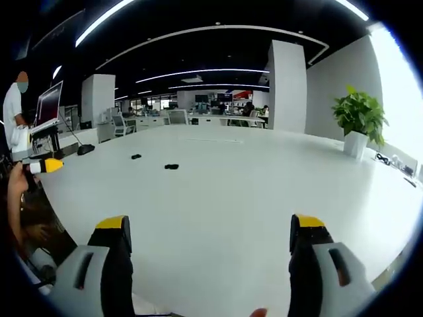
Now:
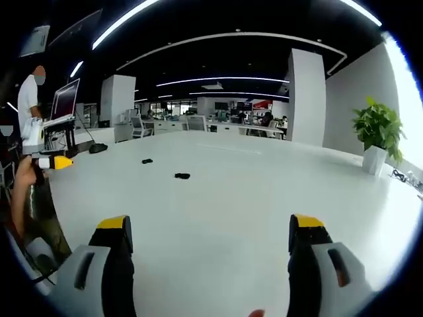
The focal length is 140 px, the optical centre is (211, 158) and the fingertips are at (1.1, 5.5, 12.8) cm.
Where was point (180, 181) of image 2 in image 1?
[170, 173]
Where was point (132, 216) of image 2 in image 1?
[130, 215]
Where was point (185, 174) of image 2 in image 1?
[174, 165]
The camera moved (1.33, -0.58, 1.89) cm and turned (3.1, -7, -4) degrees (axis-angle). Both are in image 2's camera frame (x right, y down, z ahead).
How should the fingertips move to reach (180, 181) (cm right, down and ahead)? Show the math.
In image 1: (170, 173)
Lens distortion: small
Without the rotation = (170, 173) rotated by (-3.1, 7, 4) degrees = (187, 178)
Parallax in x = 187 - 180 = 7 px, too small to triangulate
Depth: about 28.8 cm
Right of the camera: about -6.6 cm
Down from the camera: about 4.9 cm
Offset = (right, down, depth) - fingertips = (-6.6, 4.9, 28.8) - (1.1, 5.5, 12.8) = (-7.7, -0.6, 16.0) cm
Would closing now pinch that exact spot? no
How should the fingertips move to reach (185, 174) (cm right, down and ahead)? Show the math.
In image 1: (174, 165)
Lens distortion: small
Without the rotation = (174, 165) rotated by (-3.1, 7, 4) degrees = (191, 170)
Parallax in x = 191 - 185 = 6 px, too small to triangulate
Depth: about 31.5 cm
Right of the camera: about -6.0 cm
Down from the camera: about 3.8 cm
Offset = (right, down, depth) - fingertips = (-6.0, 3.8, 31.5) - (1.1, 5.5, 12.8) = (-7.1, -1.7, 18.7) cm
Would closing now pinch that exact spot? no
